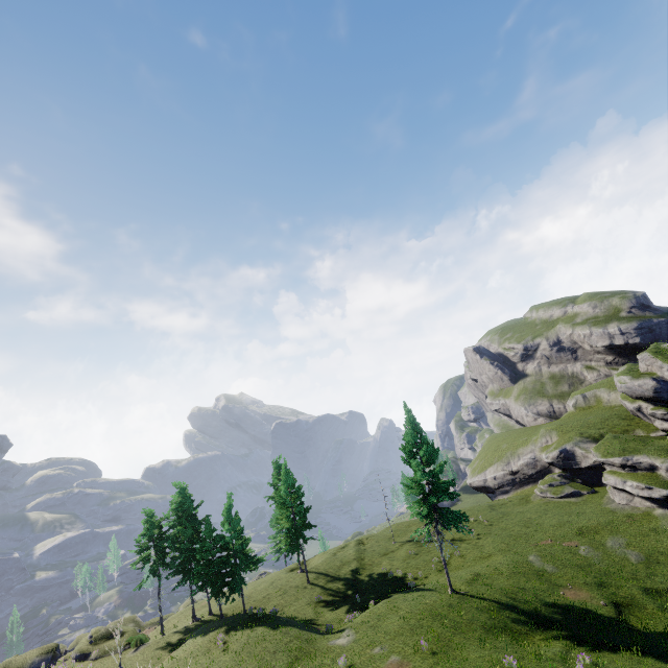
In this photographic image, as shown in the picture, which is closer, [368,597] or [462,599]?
[462,599]

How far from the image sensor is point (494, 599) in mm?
25609

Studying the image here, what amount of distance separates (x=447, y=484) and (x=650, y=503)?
24007 millimetres

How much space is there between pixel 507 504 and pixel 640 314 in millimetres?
42417

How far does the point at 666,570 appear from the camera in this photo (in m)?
26.4

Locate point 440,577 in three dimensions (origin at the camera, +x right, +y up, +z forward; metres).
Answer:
(10.15, -23.13, 31.70)

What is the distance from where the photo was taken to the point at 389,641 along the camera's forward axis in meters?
22.0

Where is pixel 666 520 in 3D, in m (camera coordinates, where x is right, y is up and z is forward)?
(31.48, -17.64, 31.62)

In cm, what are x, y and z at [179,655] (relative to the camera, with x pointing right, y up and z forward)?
(-1202, -2498, 2591)

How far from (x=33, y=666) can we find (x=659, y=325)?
9426 cm

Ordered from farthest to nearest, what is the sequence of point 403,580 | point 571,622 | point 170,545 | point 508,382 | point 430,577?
point 508,382, point 170,545, point 403,580, point 430,577, point 571,622

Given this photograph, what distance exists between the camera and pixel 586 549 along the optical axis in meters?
30.9

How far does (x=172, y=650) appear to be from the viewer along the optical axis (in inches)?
1171

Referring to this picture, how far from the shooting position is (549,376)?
67.4 metres

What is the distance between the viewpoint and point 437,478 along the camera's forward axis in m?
28.7

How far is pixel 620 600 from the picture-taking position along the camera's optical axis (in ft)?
80.9

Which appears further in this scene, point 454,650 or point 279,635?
point 279,635

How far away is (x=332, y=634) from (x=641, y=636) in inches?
781

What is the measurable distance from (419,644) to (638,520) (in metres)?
27.3

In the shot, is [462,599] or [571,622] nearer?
[571,622]

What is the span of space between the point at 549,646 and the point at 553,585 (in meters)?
8.79

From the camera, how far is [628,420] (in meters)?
44.5

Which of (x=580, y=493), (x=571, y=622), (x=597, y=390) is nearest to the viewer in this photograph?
(x=571, y=622)
